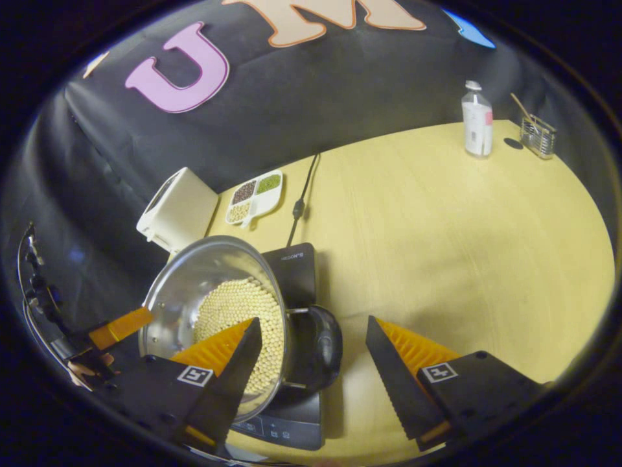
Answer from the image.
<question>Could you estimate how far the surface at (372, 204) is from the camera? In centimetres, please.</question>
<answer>34.4</answer>
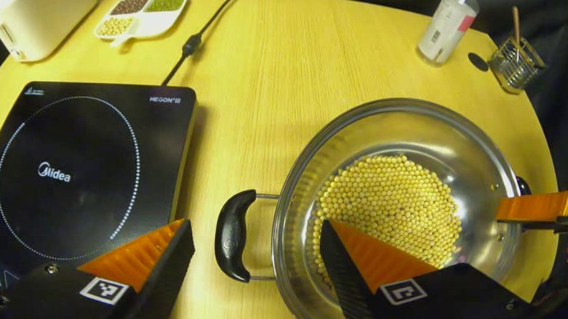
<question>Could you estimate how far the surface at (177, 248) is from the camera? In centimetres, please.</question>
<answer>12.2</answer>
